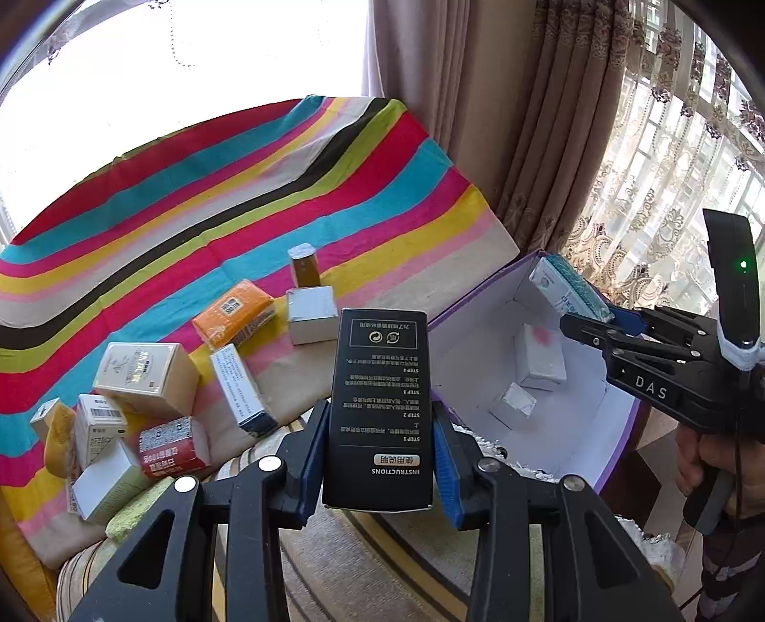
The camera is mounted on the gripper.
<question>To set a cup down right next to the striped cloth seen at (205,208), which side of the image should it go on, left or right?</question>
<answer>left</answer>
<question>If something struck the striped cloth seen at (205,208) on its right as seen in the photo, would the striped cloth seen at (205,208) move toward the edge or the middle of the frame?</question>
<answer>the edge</answer>
